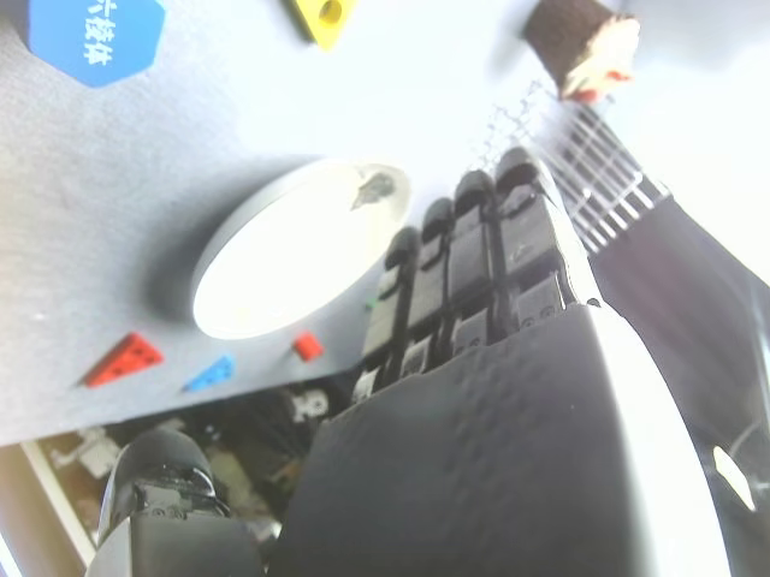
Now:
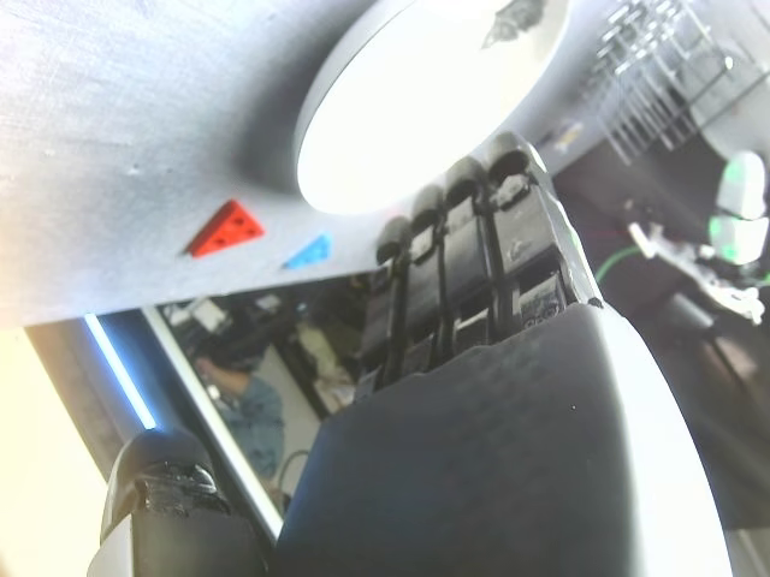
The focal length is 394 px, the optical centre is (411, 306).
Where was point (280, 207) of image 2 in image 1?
[181, 336]
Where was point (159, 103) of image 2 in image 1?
[71, 265]
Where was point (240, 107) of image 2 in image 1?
[144, 262]
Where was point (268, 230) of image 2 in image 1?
[168, 356]
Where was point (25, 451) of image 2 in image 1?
out of view
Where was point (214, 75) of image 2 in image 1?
[122, 242]
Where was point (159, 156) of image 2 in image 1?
[66, 304]
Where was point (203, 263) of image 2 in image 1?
[98, 393]
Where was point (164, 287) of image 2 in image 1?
[53, 419]
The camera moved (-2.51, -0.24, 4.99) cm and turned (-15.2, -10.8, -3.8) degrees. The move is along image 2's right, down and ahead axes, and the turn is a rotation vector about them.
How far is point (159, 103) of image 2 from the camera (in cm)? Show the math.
Same point in image 1: (71, 265)
Lens distortion: small
Without the rotation = (71, 265) rotated by (15.2, 10.8, 3.8) degrees = (173, 147)
Parallax in y = 147 - 103 = 44 px
Pixels from centre = 147 - 306 = -159 px
Depth = (focal length * move down - pixels from centre * move ahead) / parallax = (394 * (-0.24) - (-159) * 4.99) / 44 = (-94.56 - (-793.41)) / 44 = 698.85 / 44 = 15.9 cm
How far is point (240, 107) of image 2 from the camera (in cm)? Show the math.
Same point in image 1: (144, 262)
Lens distortion: small
Without the rotation = (144, 262) rotated by (15.2, 10.8, 3.8) degrees = (234, 145)
Parallax in y = 145 - 107 = 38 px
Pixels from centre = 145 - 306 = -161 px
Depth = (focal length * move down - pixels from centre * move ahead) / parallax = (394 * (-0.24) - (-161) * 4.99) / 38 = (-94.56 - (-803.39)) / 38 = 708.83 / 38 = 18.7 cm
